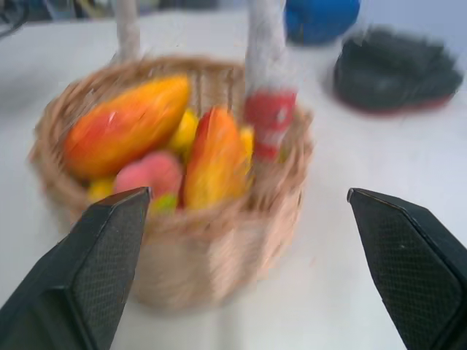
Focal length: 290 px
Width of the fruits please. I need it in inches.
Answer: To grasp the fruits, the gripper must open about 1.8 inches.
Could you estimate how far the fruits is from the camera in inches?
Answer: The distance from the camera to the fruits is 8.0 inches.
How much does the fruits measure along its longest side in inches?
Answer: Lengthwise, the fruits comes in at around 4.3 inches.
